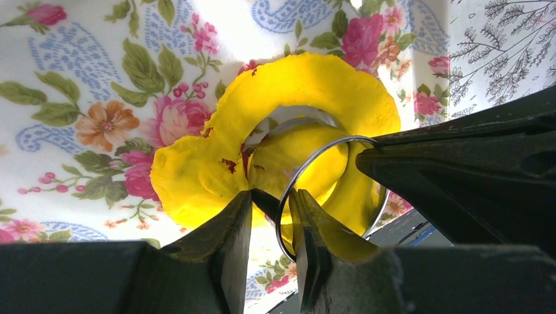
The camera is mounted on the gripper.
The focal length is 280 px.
* **point <440, 68>/point <18, 45> closer to camera:** point <18, 45>
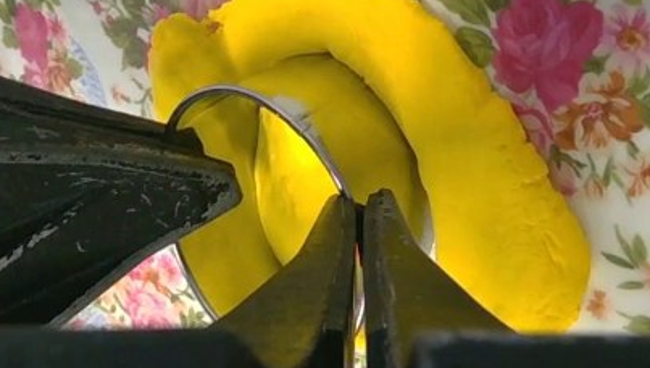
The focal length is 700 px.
* **point <52, 336>/point <510, 257> closer to camera:** point <52, 336>
